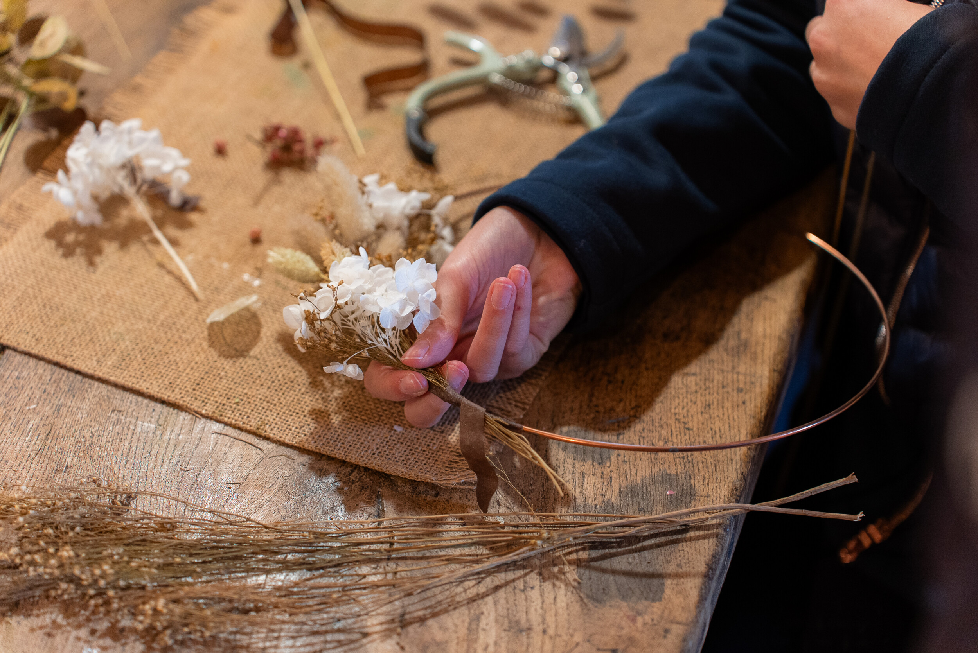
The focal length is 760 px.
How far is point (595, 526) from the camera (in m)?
0.384
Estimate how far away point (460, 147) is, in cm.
59.1
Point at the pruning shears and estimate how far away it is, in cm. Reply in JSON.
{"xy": [516, 78], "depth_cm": 63.5}
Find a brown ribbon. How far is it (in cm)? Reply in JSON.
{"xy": [472, 443], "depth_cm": 39.2}
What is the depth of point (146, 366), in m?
0.457
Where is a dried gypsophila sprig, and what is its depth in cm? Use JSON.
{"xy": [382, 327], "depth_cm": 40.9}
